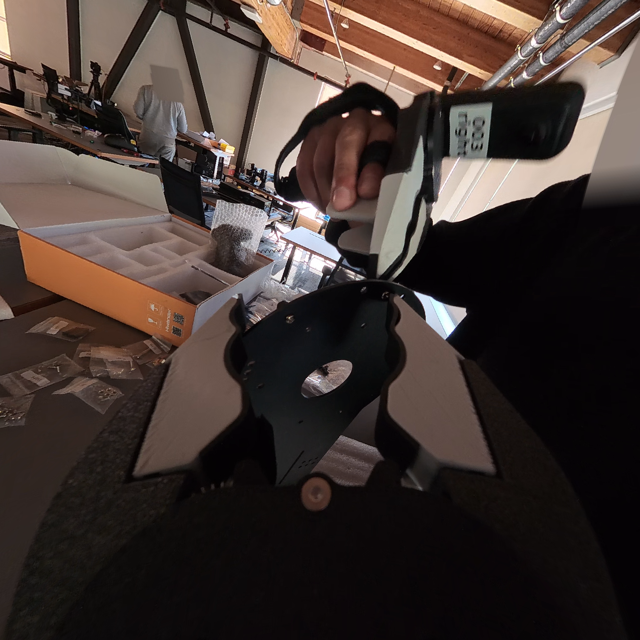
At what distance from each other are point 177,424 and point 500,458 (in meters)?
0.078

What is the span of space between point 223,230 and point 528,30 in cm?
380.2

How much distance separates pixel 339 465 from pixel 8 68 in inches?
349.80

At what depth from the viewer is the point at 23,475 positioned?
24.2 centimetres

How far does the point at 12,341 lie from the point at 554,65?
15.214 ft

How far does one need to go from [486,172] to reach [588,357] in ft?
16.824

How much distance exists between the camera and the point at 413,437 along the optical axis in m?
0.066

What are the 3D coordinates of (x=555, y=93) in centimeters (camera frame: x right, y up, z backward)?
(14.2, 13.7, -16.2)

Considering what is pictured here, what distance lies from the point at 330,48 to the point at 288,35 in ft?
2.695

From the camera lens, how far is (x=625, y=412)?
0.184 m

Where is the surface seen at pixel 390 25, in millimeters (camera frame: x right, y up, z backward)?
(904, 3755, -3427)

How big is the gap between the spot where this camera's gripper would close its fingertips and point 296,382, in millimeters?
61

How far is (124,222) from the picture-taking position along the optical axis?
0.562 m

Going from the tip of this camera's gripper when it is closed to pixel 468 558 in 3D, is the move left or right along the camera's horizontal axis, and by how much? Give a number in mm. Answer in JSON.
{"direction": "right", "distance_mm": 24}

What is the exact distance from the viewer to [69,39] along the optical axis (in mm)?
4939

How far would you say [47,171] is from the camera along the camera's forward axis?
0.650 metres

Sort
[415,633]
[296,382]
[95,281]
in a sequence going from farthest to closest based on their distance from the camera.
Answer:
[95,281]
[296,382]
[415,633]

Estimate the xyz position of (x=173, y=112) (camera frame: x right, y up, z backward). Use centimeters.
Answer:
(-168.0, 237.4, -307.2)

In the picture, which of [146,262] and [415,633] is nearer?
[415,633]

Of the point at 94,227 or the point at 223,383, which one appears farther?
the point at 94,227

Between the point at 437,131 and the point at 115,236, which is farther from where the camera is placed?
the point at 115,236

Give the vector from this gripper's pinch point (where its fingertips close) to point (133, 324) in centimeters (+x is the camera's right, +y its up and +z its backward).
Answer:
(-29.8, -2.1, -27.6)

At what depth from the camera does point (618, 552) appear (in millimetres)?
162

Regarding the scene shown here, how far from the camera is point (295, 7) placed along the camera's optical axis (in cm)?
414.5

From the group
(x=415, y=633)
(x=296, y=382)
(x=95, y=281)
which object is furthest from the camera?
(x=95, y=281)

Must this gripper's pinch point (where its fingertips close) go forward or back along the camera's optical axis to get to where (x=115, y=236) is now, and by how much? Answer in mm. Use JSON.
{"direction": "forward", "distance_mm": 383}

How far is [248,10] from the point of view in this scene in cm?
365.8
